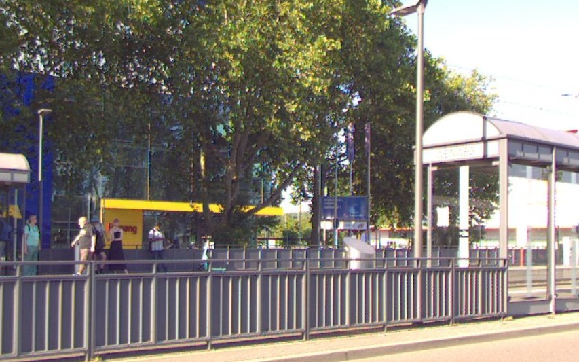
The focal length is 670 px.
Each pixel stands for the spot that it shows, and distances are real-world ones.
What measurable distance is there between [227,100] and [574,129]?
26486mm

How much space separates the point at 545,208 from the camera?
1192cm

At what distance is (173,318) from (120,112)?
1015 inches

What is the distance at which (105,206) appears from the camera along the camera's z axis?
59.2 meters

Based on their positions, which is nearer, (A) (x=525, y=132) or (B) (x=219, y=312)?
(B) (x=219, y=312)

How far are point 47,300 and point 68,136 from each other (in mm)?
26543

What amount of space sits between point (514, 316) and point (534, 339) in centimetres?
126

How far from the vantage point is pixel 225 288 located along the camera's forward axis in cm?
751

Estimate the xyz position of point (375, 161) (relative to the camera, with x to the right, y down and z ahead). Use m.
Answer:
(6.38, -1.38, 52.08)

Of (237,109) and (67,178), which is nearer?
(237,109)

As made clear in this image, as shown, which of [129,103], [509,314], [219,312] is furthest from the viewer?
[129,103]

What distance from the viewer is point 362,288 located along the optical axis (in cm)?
888

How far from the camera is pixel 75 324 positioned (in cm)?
626

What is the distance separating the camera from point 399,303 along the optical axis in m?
9.36

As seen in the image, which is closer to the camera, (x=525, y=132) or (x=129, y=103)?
(x=525, y=132)

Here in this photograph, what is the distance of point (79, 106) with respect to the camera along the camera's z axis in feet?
116

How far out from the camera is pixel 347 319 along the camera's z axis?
871cm

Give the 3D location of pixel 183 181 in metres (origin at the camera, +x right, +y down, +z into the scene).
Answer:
(-6.36, 0.00, 39.44)

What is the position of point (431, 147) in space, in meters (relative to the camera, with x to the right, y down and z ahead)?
(2.46, -0.56, 12.17)

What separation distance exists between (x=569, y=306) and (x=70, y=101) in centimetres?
2870

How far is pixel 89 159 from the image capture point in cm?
3074

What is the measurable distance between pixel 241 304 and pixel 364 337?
165cm

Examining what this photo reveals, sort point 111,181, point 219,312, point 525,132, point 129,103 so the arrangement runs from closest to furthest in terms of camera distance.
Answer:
1. point 219,312
2. point 525,132
3. point 129,103
4. point 111,181
